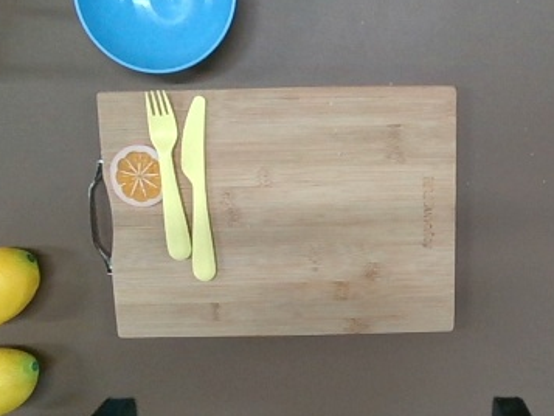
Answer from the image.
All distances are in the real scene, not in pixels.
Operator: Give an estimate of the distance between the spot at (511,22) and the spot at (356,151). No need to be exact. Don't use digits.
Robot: one hundred eighty-six millimetres
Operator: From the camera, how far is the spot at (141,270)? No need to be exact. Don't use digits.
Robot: five hundred ninety-five millimetres
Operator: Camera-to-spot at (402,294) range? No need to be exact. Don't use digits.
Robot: five hundred seventy-two millimetres
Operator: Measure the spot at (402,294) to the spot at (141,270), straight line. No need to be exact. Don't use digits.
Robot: two hundred fifty millimetres
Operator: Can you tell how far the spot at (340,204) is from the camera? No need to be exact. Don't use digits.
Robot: five hundred sixty-one millimetres
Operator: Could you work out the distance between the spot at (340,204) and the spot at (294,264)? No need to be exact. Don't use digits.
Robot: seventy-three millimetres
